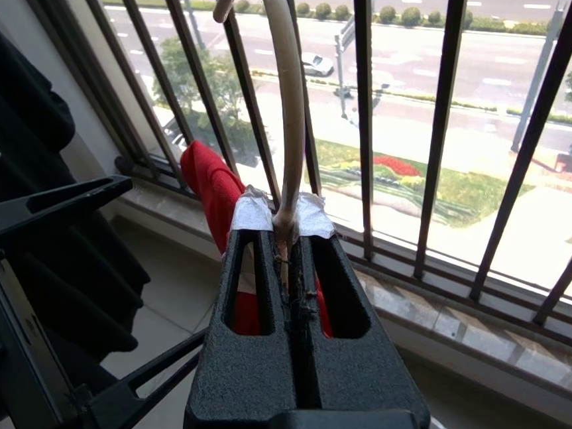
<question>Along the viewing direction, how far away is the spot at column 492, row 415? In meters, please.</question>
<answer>Looks like 1.147 meters.</answer>
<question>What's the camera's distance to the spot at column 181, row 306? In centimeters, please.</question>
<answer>153.3 centimeters or so.</answer>
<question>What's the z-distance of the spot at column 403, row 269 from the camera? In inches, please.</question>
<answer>The depth is 42.4 inches.</answer>
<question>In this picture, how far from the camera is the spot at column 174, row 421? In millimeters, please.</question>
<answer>1280 millimeters from the camera.</answer>
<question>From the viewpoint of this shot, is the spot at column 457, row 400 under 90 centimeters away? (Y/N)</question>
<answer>N</answer>
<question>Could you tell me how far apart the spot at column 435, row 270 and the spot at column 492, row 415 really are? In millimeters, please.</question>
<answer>My estimate is 433 millimeters.</answer>
